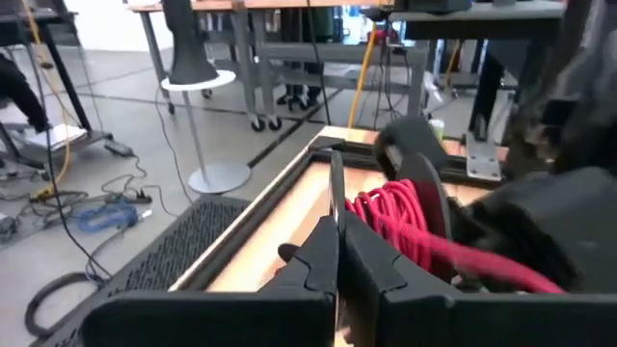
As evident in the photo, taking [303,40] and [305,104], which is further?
[305,104]

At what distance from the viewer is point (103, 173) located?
214.5 centimetres

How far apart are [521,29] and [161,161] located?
2.231 m

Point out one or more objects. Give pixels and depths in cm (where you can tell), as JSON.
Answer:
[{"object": "round black reel", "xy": [415, 157], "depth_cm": 15.1}, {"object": "red cord", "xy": [405, 217]}]

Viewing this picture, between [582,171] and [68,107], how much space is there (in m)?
3.416

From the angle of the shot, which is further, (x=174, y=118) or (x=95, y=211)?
(x=174, y=118)

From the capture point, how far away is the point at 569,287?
121 mm

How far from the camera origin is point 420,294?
0.057 m

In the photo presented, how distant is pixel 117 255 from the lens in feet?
4.803

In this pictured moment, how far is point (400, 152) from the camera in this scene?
18.2 cm

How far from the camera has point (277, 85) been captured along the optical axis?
2.605 meters

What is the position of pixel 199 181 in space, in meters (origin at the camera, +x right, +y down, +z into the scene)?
(-0.702, 0.033, 1.957)

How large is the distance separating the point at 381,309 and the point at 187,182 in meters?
2.102

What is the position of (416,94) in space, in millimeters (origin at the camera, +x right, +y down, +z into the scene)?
(685, -527, 2014)

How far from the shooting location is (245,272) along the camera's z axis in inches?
15.39

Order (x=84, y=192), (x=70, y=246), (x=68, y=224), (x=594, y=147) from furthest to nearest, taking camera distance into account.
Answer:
1. (x=84, y=192)
2. (x=68, y=224)
3. (x=70, y=246)
4. (x=594, y=147)

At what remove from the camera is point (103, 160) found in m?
2.318

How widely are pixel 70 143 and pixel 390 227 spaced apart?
272.9 centimetres
